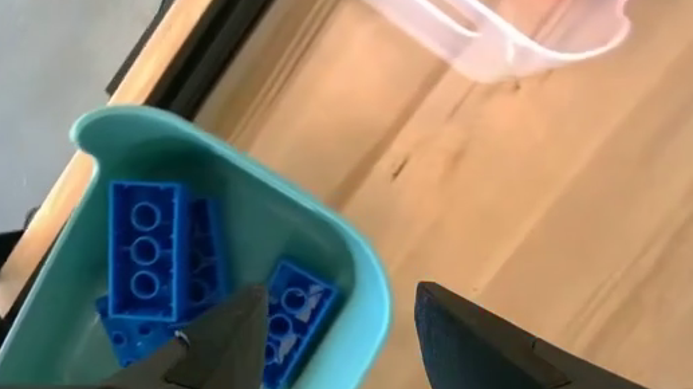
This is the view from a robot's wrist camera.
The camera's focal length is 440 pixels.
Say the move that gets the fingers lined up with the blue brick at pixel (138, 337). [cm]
Left 10 cm and down 8 cm
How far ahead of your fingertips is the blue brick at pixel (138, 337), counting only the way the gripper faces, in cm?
10 cm
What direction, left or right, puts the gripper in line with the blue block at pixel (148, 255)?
Left
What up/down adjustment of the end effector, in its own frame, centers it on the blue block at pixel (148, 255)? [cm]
Down 3 cm
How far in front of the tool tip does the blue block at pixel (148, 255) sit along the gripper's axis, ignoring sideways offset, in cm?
9 cm
